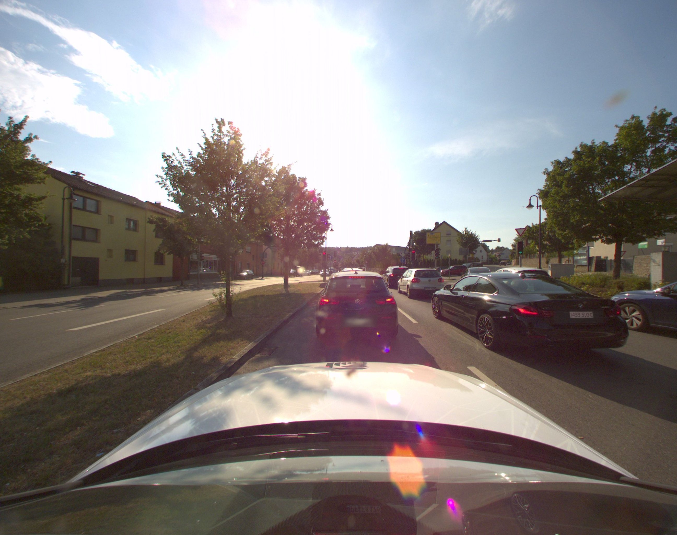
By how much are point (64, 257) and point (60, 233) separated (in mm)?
1643

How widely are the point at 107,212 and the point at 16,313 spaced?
1438 cm

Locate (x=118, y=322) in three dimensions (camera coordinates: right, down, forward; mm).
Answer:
(-6684, 1644, 7521)

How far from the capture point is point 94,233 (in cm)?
1984

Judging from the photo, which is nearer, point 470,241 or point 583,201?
point 583,201

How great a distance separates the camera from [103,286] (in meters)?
20.1

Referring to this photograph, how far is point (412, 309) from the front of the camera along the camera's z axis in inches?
359

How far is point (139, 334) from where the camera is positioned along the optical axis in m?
5.49

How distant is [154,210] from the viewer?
25785 mm

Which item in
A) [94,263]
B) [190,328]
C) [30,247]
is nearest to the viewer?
[190,328]

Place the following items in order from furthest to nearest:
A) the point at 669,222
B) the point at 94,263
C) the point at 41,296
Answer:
the point at 94,263, the point at 41,296, the point at 669,222

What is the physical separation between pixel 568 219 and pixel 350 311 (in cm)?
1476

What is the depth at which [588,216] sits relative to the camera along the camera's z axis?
39.0ft

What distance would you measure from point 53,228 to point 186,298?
40.9 feet

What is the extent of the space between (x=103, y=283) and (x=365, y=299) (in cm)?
2479

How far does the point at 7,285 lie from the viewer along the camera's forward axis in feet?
48.1

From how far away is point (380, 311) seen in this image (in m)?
4.96

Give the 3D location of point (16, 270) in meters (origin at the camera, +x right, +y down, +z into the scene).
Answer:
(-19.31, 0.25, 14.98)

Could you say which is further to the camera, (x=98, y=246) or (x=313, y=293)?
(x=98, y=246)

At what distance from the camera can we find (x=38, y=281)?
16682 millimetres

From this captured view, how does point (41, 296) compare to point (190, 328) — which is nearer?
point (190, 328)

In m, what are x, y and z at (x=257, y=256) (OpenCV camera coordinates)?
(-18.17, -1.93, 53.76)

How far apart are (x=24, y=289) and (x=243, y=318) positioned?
18.9 metres
